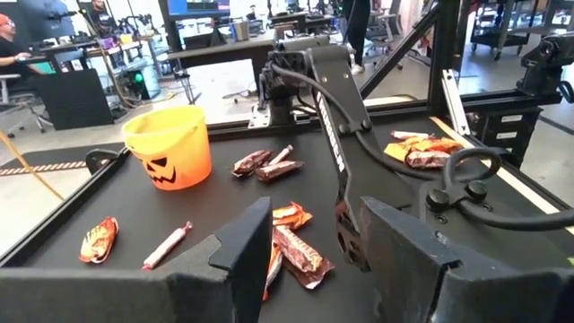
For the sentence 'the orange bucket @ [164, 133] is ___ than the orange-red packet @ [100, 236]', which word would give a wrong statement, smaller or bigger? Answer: Smaller
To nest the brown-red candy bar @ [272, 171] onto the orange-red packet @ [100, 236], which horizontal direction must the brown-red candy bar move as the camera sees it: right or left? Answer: Left
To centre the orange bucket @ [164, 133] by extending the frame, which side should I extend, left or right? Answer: Left
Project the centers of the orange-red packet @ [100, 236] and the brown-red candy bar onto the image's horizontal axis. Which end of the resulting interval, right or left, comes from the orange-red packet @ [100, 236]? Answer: Left
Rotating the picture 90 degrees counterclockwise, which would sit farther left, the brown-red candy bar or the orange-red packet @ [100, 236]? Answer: The brown-red candy bar
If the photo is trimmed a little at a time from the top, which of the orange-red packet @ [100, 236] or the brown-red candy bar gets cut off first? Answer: The brown-red candy bar
